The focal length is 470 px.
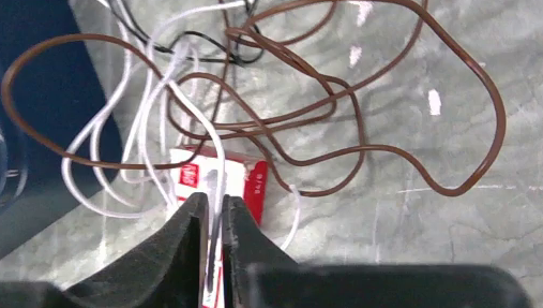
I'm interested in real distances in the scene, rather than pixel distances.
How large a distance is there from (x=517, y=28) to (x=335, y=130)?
6.4 cm

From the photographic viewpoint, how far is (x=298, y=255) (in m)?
0.18

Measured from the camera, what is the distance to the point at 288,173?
18.3 centimetres

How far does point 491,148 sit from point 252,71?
0.09 metres

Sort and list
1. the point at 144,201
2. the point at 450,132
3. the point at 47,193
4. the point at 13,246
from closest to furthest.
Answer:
the point at 450,132
the point at 47,193
the point at 144,201
the point at 13,246

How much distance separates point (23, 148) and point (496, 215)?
0.17m

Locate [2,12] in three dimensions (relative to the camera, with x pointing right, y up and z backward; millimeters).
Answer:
(-122, 64, -200)

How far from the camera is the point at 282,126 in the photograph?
0.593ft

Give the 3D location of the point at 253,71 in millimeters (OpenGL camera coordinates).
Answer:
(-8, 33, -188)

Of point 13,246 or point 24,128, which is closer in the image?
point 24,128

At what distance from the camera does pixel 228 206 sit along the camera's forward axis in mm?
129

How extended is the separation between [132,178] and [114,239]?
3.6cm

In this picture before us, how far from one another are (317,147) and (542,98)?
0.238 feet

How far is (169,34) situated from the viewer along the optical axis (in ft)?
0.68

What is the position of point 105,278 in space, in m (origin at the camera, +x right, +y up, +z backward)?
(-0.029, -0.022, -0.079)

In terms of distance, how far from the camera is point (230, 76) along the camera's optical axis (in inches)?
7.60

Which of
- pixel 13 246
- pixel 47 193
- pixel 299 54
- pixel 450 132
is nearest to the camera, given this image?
pixel 450 132

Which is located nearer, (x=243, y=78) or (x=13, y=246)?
(x=243, y=78)

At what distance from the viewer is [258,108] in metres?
0.19

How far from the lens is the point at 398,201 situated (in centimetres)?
16.3

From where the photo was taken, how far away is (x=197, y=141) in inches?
7.85

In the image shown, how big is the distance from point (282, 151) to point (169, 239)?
0.286ft

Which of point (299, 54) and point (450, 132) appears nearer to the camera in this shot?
point (450, 132)
